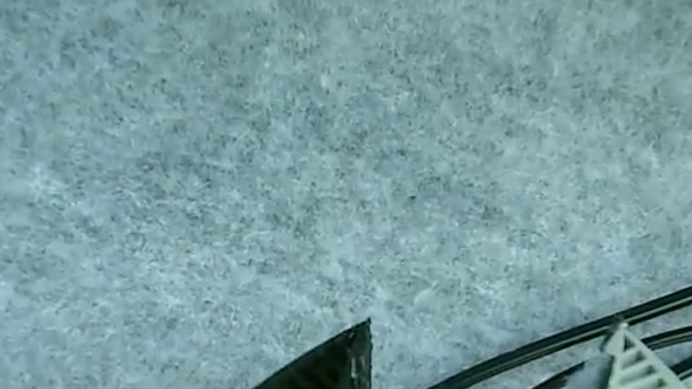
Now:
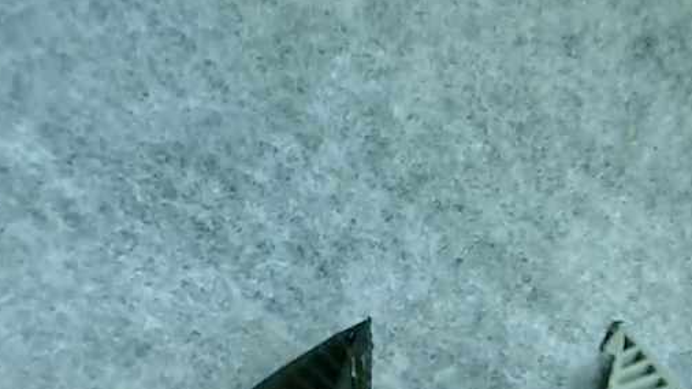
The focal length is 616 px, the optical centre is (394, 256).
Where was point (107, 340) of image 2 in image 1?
[143, 321]
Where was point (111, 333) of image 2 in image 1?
[144, 315]
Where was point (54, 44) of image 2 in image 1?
[43, 96]
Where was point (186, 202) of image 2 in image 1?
[175, 198]
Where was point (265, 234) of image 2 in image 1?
[244, 211]
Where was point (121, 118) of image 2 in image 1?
[107, 142]
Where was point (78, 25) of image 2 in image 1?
[56, 76]
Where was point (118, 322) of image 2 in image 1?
[147, 305]
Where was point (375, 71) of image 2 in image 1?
[300, 52]
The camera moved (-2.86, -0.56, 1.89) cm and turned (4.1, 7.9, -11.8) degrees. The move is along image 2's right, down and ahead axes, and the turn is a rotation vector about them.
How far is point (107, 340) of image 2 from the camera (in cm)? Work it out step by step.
In image 1: (143, 321)
Lens distortion: small
Without the rotation = (143, 321) rotated by (-4.1, -7.9, 11.8) degrees = (22, 306)
Disparity in x = 22 - 107 = -85 px
Pixels from centre = 22 - 394 = -372 px
Depth = (focal length · move right - pixels from centre · move ahead) / disparity = (616 · (-2.86) - (-372) · 1.89) / (-85) = (-1761.76 - (-703.08)) / (-85) = -1058.68 / (-85) = 12.5 cm
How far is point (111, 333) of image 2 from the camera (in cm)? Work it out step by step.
In image 1: (144, 315)
Lens distortion: small
Without the rotation = (144, 315) rotated by (-4.1, -7.9, 11.8) degrees = (25, 300)
Disparity in x = 25 - 111 = -86 px
Pixels from centre = 25 - 394 = -369 px
Depth = (focal length · move right - pixels from centre · move ahead) / disparity = (616 · (-2.86) - (-369) · 1.89) / (-86) = (-1761.76 - (-697.41)) / (-86) = -1064.35 / (-86) = 12.4 cm
